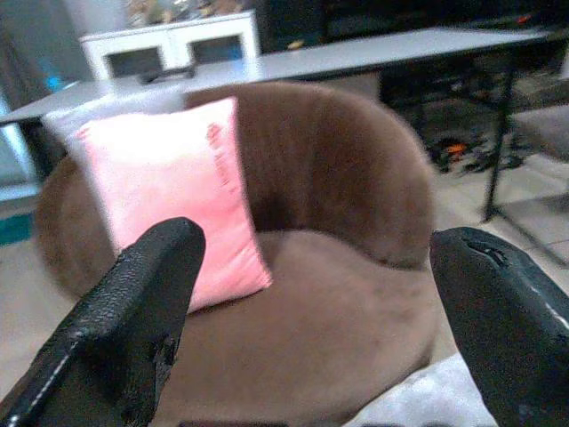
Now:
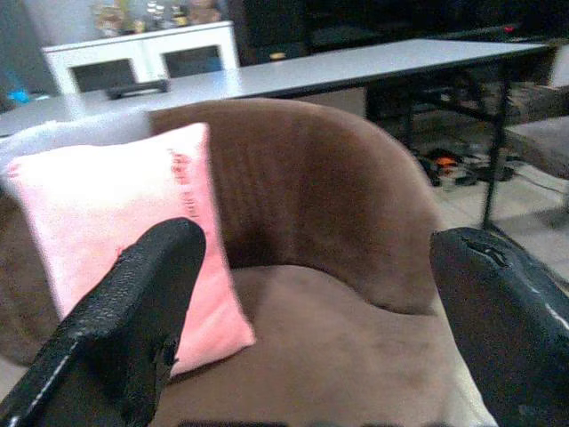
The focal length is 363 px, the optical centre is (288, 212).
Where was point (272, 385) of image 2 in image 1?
[285, 317]
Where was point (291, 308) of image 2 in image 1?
[302, 262]
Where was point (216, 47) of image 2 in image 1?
[238, 36]
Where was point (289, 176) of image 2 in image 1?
[303, 150]
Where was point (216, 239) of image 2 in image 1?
[241, 197]
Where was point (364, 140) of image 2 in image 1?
[370, 118]
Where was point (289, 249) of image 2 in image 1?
[303, 213]
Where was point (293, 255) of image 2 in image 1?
[306, 219]
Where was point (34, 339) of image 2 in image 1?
[89, 277]
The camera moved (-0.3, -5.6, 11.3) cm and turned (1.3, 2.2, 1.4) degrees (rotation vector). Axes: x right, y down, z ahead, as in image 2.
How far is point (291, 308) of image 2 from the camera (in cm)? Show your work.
In image 1: (302, 262)
Lens distortion: small
Without the rotation = (302, 262) rotated by (-1.3, -2.2, -1.4) degrees = (289, 270)
Shift in y = 270 - 308 = -38 px
Pixels from centre = 270 - 212 = 58 px
Depth = (focal length × move down - pixels from centre × move ahead) / shift = (363 × (-5.6) - 58 × 11.3) / (-38) = (-2032.8 - 655.4) / (-38) = -2688.2 / (-38) = 70.7 cm
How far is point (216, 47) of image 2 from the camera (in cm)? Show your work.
In image 1: (238, 36)
Lens distortion: small
Without the rotation = (238, 36) rotated by (-1.3, -2.2, -1.4) degrees = (220, 46)
Shift in x = 220 - 216 = 4 px, too small to triangulate
Estimated depth ≈ 143.1 cm
